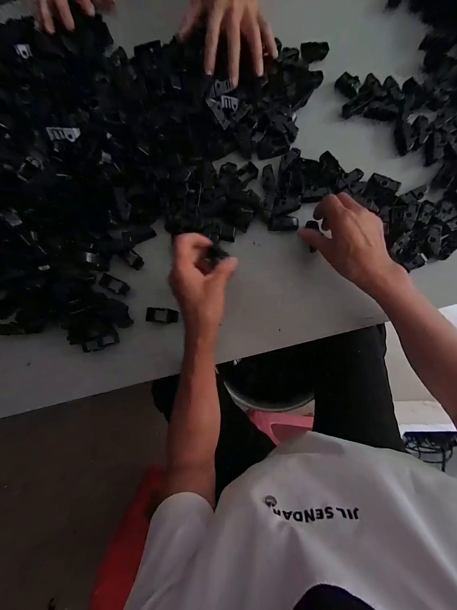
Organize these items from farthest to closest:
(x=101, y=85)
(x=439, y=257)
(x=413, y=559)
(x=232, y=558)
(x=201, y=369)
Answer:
1. (x=101, y=85)
2. (x=439, y=257)
3. (x=201, y=369)
4. (x=232, y=558)
5. (x=413, y=559)

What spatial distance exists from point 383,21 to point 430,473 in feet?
2.144

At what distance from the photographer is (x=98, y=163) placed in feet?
1.143

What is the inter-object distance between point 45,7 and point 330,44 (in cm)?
48.4

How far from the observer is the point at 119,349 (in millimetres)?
373

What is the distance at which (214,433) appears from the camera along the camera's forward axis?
0.347 meters

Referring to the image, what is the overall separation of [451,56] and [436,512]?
0.617m

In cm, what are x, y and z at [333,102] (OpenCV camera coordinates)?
(16.9, -32.7, 37.9)

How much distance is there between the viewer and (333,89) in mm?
383

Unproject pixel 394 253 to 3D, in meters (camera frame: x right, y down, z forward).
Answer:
(0.239, -0.074, 0.339)

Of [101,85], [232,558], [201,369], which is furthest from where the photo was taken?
[101,85]

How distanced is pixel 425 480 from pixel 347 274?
212 mm

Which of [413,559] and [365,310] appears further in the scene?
[365,310]

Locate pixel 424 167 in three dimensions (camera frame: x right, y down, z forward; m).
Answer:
(0.296, -0.207, 0.355)

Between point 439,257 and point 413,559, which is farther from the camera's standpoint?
point 439,257

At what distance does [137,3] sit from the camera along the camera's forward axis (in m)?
0.440

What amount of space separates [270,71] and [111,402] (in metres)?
0.645

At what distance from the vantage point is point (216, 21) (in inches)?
13.88

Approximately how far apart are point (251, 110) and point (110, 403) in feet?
1.884

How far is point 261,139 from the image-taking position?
0.375 metres

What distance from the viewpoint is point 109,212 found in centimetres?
35.9

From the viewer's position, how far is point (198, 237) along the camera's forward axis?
0.966ft

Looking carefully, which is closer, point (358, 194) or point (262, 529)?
point (262, 529)
